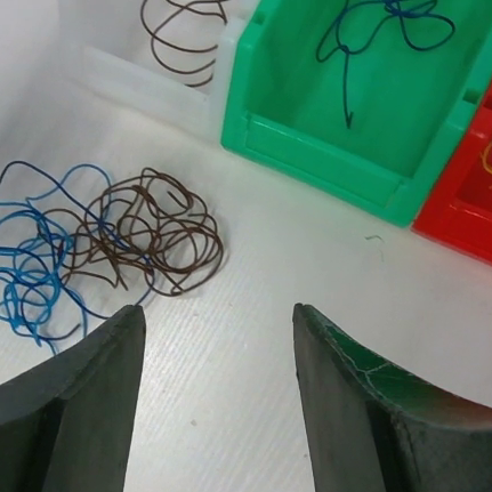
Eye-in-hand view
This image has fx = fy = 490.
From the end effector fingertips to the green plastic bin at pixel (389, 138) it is 21.2 cm.
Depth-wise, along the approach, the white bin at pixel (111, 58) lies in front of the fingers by 21.0 cm.
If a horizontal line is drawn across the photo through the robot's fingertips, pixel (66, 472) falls below it.
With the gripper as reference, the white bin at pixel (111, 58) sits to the left.
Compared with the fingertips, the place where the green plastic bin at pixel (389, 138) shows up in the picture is higher.
